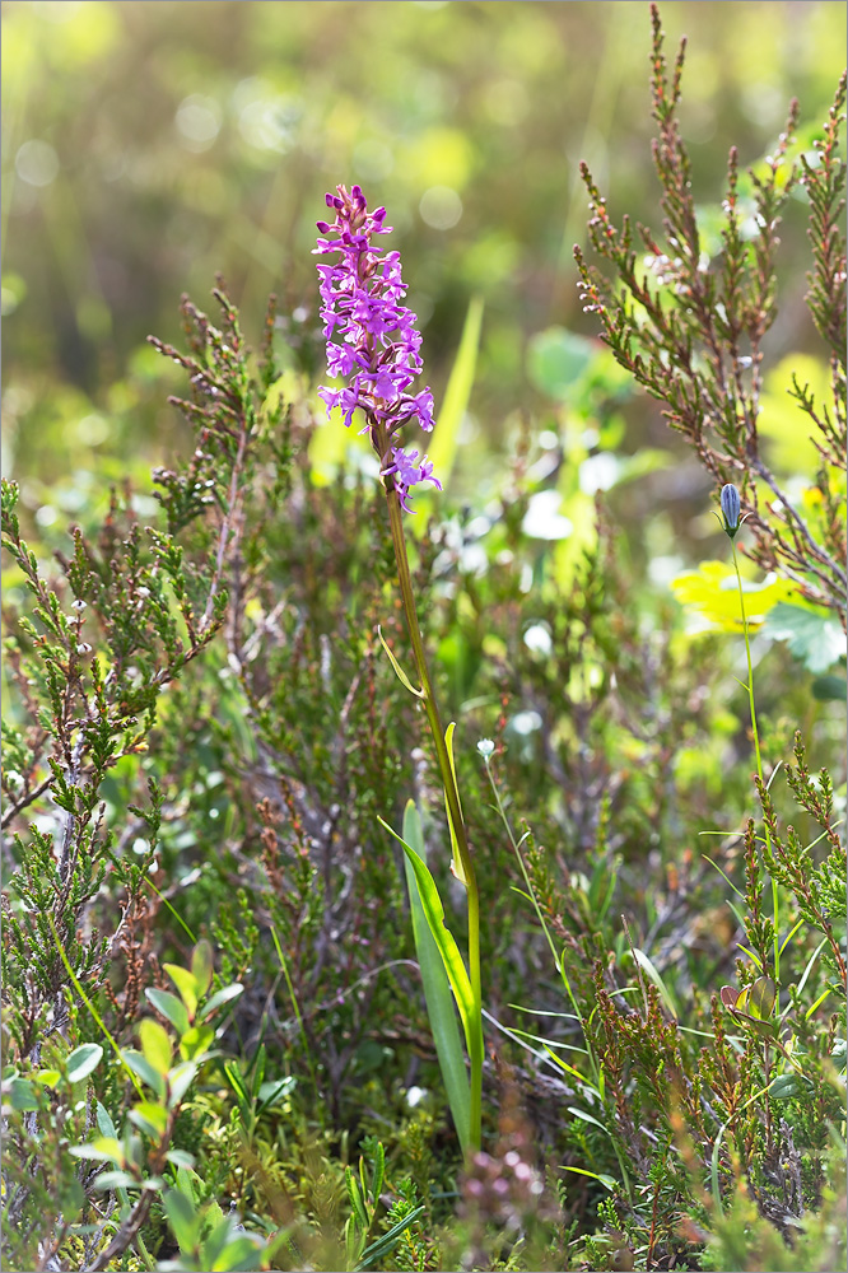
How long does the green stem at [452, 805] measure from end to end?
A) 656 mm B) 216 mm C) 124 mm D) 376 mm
B
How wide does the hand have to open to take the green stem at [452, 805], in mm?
4 mm.
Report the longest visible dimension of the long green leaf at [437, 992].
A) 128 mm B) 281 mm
A
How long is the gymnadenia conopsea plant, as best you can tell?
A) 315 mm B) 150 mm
A
